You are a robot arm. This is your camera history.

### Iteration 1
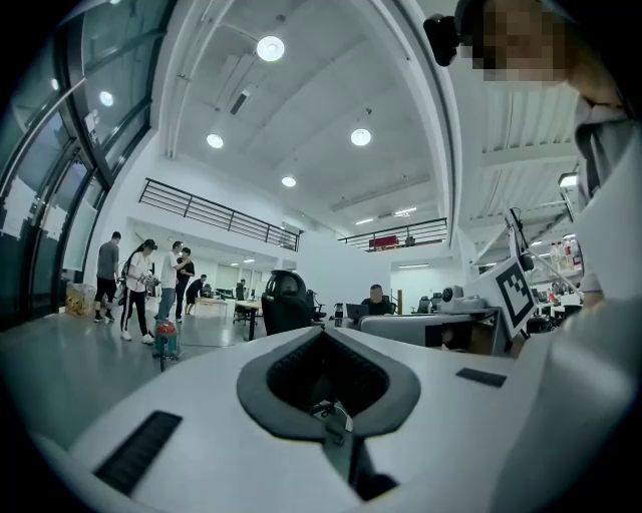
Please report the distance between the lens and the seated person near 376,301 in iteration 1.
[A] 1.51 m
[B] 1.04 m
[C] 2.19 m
C

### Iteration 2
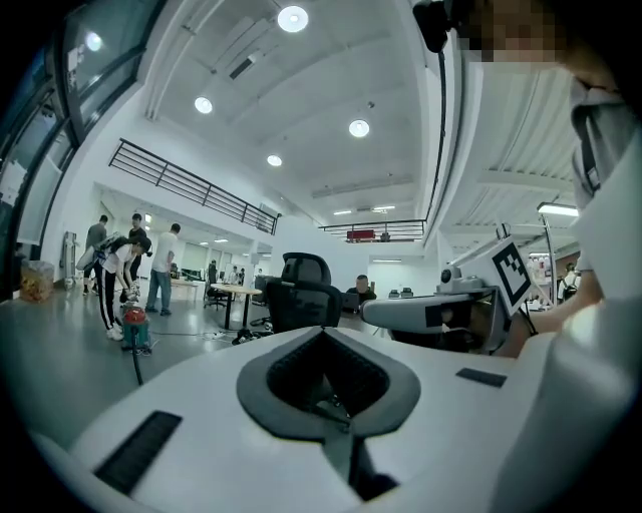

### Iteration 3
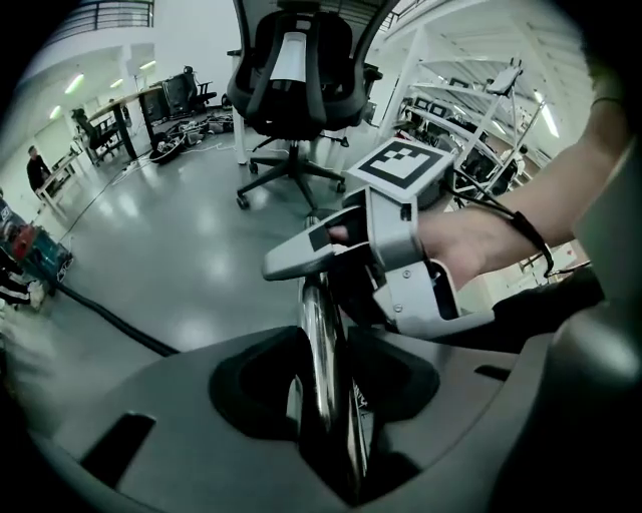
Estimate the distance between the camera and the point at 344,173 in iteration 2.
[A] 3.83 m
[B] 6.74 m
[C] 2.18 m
B
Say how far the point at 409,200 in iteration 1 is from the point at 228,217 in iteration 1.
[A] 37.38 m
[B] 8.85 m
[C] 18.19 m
B
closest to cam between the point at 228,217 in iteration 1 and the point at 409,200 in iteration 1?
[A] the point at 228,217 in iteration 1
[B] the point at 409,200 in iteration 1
A
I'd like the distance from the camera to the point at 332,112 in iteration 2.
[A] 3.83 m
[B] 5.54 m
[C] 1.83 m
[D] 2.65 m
A
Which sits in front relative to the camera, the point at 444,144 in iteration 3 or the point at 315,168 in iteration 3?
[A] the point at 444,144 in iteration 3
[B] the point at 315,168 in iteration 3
B
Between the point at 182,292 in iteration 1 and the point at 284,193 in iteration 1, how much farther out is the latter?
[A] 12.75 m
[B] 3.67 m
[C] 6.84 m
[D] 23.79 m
B
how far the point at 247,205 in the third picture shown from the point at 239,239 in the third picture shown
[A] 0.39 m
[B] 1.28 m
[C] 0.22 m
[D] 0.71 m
C
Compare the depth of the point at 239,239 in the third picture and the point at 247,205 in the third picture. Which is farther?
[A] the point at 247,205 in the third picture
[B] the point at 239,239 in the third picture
A
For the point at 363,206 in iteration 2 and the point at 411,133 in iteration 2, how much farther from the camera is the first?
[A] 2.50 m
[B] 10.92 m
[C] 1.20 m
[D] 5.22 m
D
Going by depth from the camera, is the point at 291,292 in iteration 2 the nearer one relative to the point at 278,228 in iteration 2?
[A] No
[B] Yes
B
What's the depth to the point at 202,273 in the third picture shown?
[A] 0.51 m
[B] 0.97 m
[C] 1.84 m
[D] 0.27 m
A
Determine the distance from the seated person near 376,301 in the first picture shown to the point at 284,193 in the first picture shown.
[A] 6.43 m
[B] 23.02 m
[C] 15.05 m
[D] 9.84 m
A
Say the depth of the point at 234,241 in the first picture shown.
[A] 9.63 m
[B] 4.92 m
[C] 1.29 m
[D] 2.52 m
B
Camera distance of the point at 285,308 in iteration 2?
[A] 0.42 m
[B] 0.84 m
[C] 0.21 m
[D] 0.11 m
B
